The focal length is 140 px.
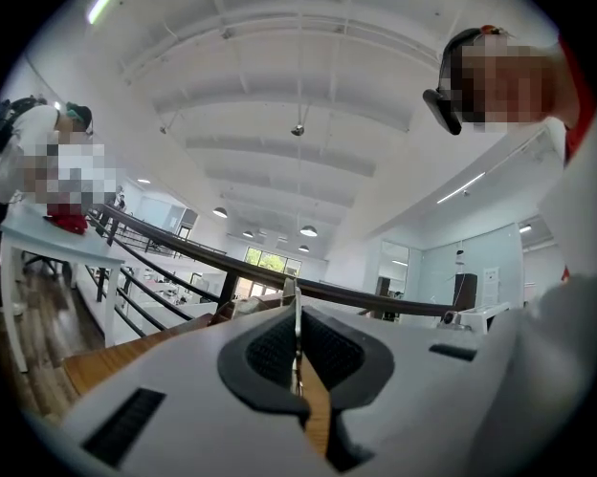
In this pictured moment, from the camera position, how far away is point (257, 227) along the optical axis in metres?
7.85

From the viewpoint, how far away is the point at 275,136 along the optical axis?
9.701ft

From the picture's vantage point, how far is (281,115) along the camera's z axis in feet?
7.68

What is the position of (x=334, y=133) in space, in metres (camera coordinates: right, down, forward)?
(0.732, -2.170, 2.525)

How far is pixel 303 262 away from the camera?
7140 millimetres

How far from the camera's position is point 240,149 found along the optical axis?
343.4 centimetres

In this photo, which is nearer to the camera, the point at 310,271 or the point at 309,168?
the point at 309,168

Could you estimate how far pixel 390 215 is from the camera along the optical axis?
2.33 m

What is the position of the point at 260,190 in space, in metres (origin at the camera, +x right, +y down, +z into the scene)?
(-1.433, -1.812, 5.213)

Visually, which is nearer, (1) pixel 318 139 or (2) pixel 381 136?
(2) pixel 381 136

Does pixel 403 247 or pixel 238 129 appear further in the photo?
pixel 403 247

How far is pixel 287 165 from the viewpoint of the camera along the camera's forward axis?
383.4cm

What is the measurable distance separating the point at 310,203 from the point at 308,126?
9.649 ft

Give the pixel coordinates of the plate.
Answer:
(295, 292)

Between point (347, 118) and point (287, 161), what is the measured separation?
1.97 metres

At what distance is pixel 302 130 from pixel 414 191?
1863mm

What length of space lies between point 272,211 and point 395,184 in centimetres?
517.9

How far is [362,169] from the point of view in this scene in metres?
3.29
